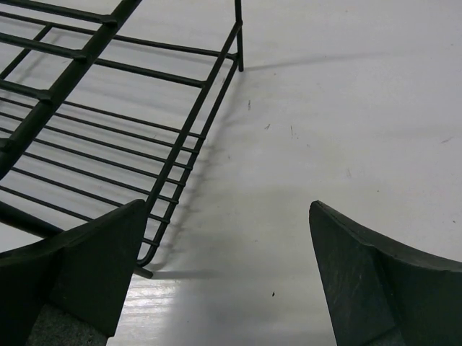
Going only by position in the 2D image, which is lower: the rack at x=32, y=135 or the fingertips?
The fingertips.
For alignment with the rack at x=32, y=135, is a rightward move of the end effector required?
No.
